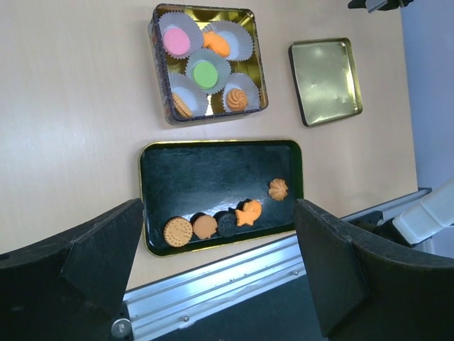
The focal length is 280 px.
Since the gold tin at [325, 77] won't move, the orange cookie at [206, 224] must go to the right in the image to meet it.
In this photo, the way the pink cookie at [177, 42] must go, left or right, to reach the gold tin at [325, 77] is right.
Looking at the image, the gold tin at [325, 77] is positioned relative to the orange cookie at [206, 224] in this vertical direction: up.
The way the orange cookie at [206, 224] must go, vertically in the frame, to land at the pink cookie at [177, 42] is up.
